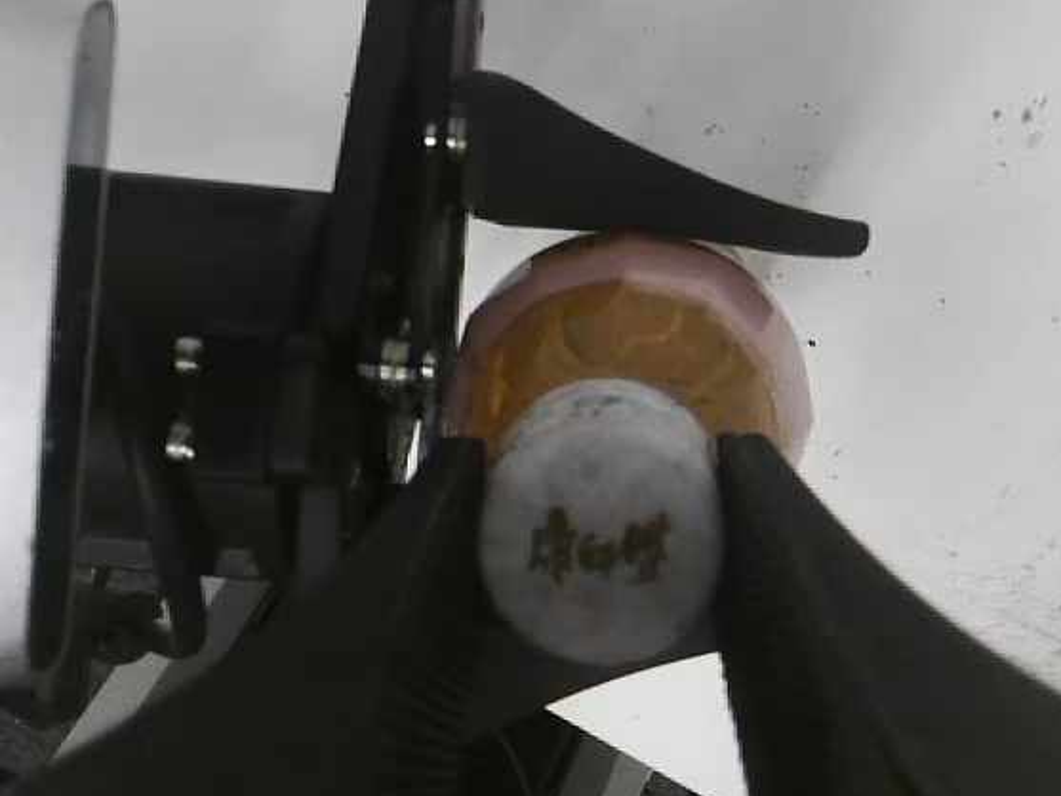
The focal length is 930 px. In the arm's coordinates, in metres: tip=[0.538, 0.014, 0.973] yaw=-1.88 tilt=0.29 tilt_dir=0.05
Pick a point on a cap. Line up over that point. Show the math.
Cap: pixel (597, 520)
Spot straight below the gripper: (605, 507)
Error right in the image ≈ 0.001 m
Error up in the image ≈ 0.007 m
Image right, in the arm's axes = (cos(yaw), sin(yaw)) = (cos(-1.88), sin(-1.88)) = (-0.304, -0.953)
Image up, in the arm's axes = (-sin(yaw), cos(yaw)) = (0.953, -0.304)
Move = error right · image right + error up · image up = 0.001 · (-0.304, -0.953) + 0.007 · (0.953, -0.304) = (0.006, -0.003) m
New position = tip + move = (0.538, 0.014) + (0.006, -0.003) = (0.544, 0.011) m
Distance to move = √(0.006² + (-0.003)²) = 0.007 m
Lined up before moving (within 0.02 m)? 0.007 < 0.02, so yes
